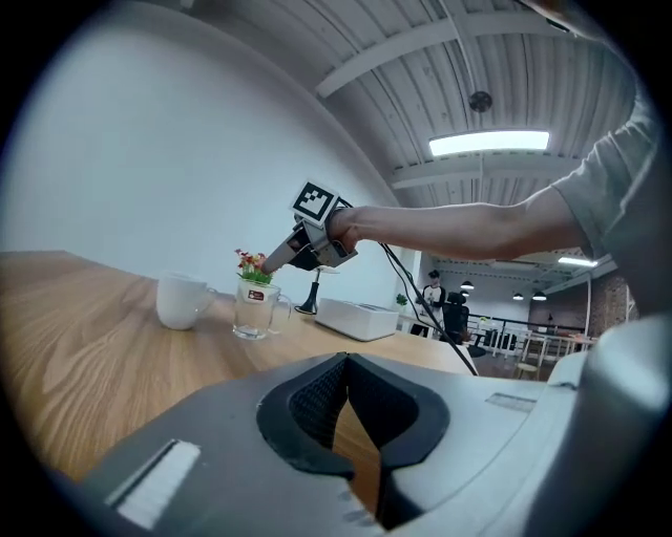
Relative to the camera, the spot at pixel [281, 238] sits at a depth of 116 cm.
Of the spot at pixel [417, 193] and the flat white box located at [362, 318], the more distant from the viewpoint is the spot at pixel [417, 193].
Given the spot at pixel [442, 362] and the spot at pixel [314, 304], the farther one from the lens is the spot at pixel [314, 304].
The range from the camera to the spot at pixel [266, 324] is 27 cm.
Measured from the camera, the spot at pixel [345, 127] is 140 cm away.
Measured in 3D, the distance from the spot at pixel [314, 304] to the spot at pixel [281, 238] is 69 cm.
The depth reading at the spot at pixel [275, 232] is 112 cm.
